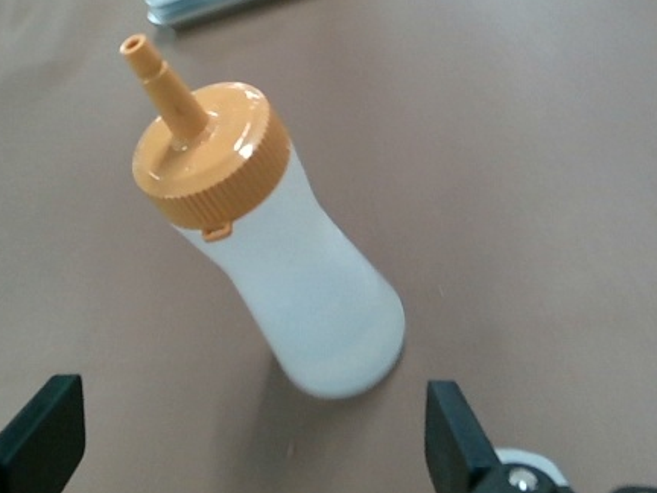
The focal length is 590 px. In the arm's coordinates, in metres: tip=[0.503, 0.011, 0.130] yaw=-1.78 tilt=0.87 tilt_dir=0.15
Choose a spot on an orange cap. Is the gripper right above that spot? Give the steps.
Orange cap: at (212, 155)
Going straight down, the gripper lands at: (386, 484)
Error right in the image ≈ -0.003 m
Error up in the image ≈ 0.064 m
Image right, in the arm's axes = (cos(yaw), sin(yaw)) = (cos(-1.78), sin(-1.78)) = (-0.208, -0.978)
Image up, in the arm's axes = (-sin(yaw), cos(yaw)) = (0.978, -0.208)
Move = error right × image right + error up × image up = -0.003 × (-0.208, -0.978) + 0.064 × (0.978, -0.208) = (0.063, -0.010) m
New position = tip + move = (0.503, 0.011) + (0.063, -0.010) = (0.566, 0.001) m
Length of the move = √(0.063² + (-0.010)²) = 0.064 m
Lined up (within 0.02 m)? 0.064 ≥ 0.02, so no
